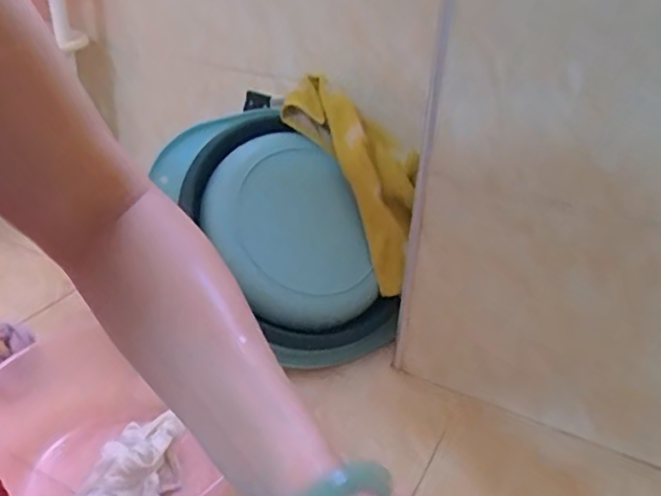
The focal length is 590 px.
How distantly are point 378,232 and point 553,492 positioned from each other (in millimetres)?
378

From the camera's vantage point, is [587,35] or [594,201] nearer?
[587,35]

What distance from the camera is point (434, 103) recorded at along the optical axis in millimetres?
596

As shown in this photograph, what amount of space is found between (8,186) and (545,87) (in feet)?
1.445

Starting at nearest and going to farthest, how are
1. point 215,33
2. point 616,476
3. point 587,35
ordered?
point 587,35 → point 616,476 → point 215,33

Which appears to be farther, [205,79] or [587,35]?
[205,79]

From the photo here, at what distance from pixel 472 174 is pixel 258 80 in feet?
1.464

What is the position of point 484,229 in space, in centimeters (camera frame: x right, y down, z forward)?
(17.0, -2.0, 64.9)

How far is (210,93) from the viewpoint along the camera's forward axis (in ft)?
3.244

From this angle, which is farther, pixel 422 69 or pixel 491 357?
pixel 422 69

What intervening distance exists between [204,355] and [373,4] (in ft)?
1.982

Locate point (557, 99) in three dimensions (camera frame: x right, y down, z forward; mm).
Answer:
(213, -139, 551)

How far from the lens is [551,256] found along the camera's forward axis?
2.078 feet

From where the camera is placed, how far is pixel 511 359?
26.70 inches

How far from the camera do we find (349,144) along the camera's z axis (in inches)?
31.05

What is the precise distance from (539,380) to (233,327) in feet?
1.615

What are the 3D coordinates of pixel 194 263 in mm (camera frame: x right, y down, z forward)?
(-75, 9, 323)

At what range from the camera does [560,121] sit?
57.8 cm

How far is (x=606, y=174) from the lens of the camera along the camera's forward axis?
1.898 feet

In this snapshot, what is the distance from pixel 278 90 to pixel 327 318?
0.370m

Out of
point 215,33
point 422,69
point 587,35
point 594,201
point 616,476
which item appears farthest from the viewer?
point 215,33

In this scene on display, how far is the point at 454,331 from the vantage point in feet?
2.272

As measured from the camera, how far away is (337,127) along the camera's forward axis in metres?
0.799
